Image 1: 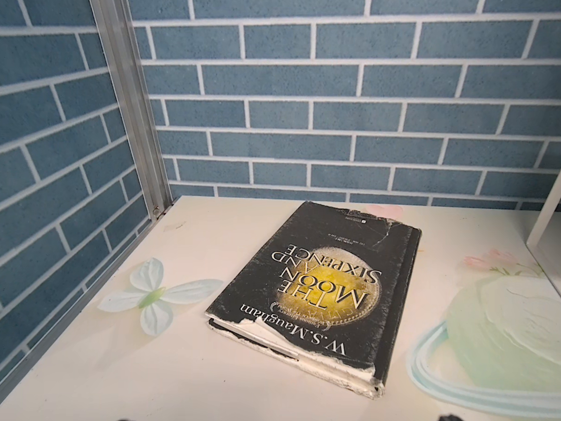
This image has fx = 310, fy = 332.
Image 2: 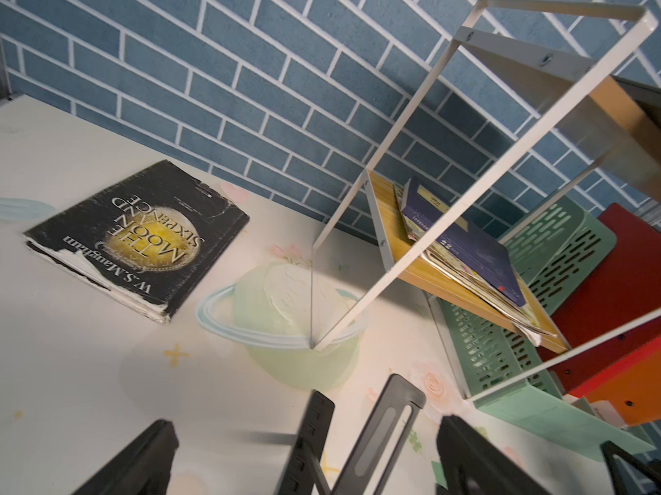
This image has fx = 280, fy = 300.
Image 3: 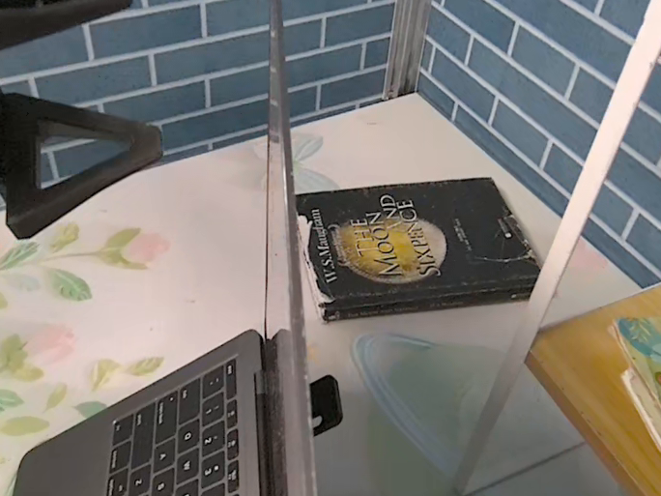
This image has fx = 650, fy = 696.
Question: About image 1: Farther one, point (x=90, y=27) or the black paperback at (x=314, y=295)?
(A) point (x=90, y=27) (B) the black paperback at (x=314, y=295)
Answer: A

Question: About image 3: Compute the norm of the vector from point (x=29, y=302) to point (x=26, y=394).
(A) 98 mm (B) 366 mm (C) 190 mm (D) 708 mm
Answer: A

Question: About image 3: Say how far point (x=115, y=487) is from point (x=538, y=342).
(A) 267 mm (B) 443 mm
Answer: A

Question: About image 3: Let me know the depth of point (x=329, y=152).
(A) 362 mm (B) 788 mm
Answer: B

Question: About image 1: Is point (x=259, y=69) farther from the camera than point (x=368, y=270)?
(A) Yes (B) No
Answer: A

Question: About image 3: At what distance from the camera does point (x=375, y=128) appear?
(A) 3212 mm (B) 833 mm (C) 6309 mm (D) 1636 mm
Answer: B

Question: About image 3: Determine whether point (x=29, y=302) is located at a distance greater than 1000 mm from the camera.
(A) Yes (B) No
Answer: B

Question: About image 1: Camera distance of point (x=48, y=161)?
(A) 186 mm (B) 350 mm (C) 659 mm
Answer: B

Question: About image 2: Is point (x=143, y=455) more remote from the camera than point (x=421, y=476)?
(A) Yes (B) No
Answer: B

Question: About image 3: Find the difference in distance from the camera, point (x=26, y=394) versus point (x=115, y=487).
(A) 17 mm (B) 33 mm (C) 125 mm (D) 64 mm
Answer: C

